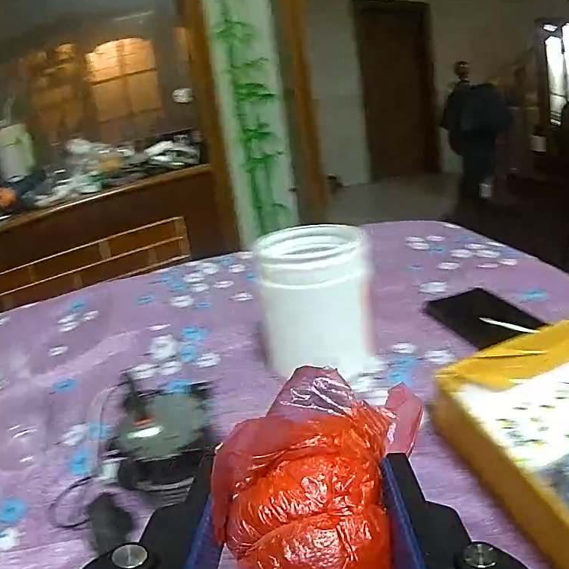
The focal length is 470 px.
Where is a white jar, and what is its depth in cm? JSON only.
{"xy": [316, 295], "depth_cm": 33.0}
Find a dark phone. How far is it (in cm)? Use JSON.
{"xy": [480, 314], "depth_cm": 42.6}
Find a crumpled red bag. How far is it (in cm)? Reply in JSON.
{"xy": [308, 516], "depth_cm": 10.1}
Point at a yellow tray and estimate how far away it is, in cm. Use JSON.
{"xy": [487, 455], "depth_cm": 24.1}
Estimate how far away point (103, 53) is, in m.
1.024
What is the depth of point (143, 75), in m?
1.081
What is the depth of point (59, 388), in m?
0.406
